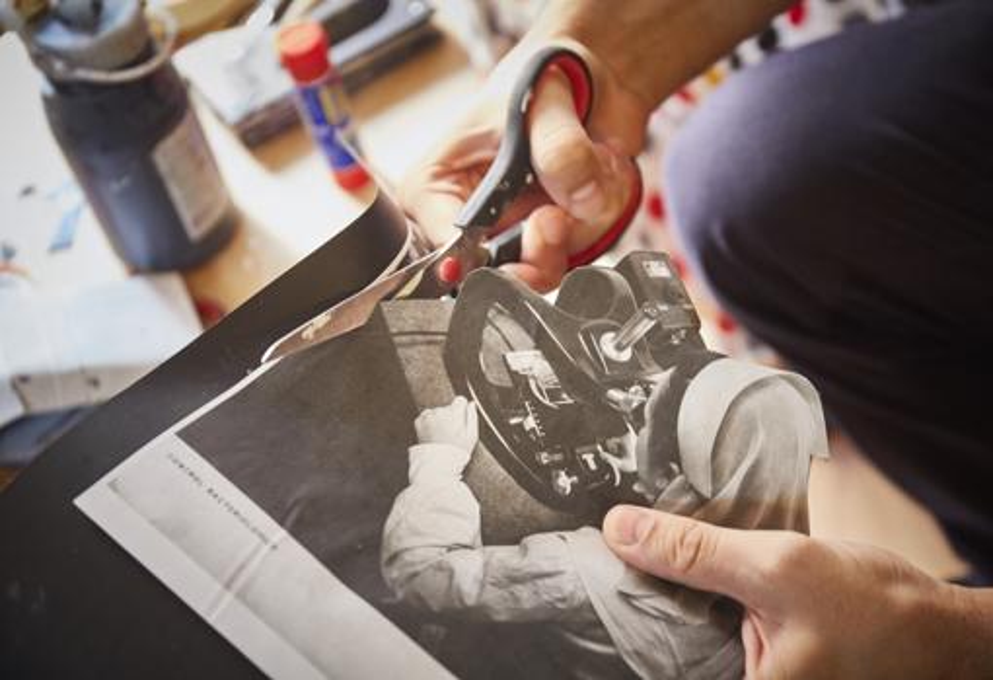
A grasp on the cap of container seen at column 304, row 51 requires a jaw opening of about 3 cm.
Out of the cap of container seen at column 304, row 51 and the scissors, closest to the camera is the scissors.
